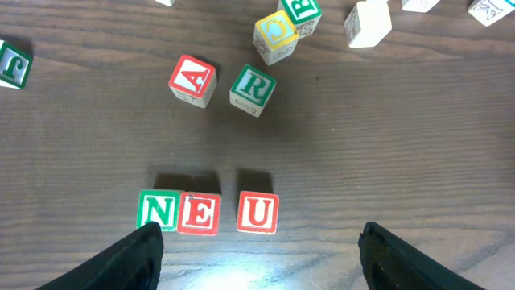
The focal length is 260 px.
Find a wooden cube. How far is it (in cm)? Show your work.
Location: (258, 209)
Edges: (238, 210), (278, 215)
Apparent size = √((278 − 238)² + (215 − 210)²) = 40 px
Actual size ≈ 3.1 cm
Depth = focal length × actual size ÷ apparent size = 260 × 3.1 ÷ 40 = 20.1 cm
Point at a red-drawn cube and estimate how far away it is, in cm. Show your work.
Location: (201, 205)
Edges: (196, 234), (201, 193)
Apparent size = √((201 − 196)² + (234 − 193)²) = 41 px
Actual size ≈ 3.0 cm
Depth = focal length × actual size ÷ apparent size = 260 × 3.0 ÷ 41 = 19.0 cm
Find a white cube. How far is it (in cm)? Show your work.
Location: (367, 21)
Edges: (344, 24), (391, 24)
Apparent size = 391 − 344 = 47 px
Actual size ≈ 4.3 cm
Depth = focal length × actual size ÷ apparent size = 260 × 4.3 ÷ 47 = 23.8 cm
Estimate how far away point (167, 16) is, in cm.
24.9
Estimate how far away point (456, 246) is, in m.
0.242
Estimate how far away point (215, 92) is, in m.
0.243
